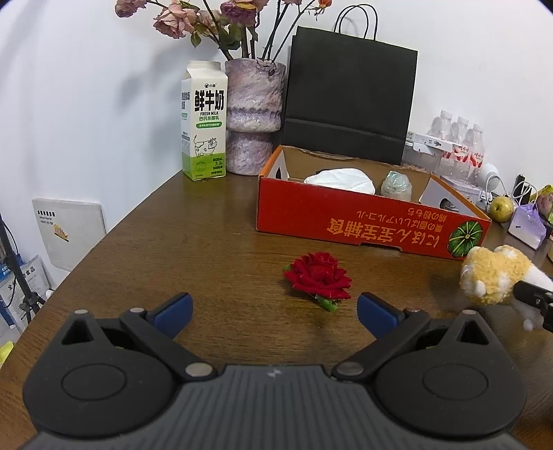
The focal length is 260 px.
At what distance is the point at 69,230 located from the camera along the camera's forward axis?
2.426 feet

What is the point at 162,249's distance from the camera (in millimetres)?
272

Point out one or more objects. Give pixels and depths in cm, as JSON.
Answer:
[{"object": "black paper bag", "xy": [349, 93], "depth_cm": 43.6}, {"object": "open red cardboard box", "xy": [363, 222], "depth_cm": 29.4}, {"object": "milk carton", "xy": [204, 121], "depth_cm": 43.0}, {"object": "red rose", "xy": [318, 275], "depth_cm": 20.8}]

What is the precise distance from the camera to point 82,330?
0.071m

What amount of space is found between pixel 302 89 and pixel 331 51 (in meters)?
0.102

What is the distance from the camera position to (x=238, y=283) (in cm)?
23.7

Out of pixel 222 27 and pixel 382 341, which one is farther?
pixel 222 27

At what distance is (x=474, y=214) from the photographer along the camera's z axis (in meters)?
0.307

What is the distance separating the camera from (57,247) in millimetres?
784

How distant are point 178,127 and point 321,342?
60.0cm

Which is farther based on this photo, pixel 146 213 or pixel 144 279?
pixel 146 213

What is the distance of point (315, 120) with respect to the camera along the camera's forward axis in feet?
1.539

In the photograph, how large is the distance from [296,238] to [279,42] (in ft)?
1.564

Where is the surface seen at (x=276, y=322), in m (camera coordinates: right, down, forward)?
(0.001, 0.074, 0.199)

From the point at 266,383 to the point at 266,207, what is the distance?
0.257m

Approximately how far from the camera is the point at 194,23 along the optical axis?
0.315 m

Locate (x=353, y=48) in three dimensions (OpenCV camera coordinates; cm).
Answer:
(15.4, -35.6, 39.3)

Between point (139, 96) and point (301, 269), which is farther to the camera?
point (139, 96)
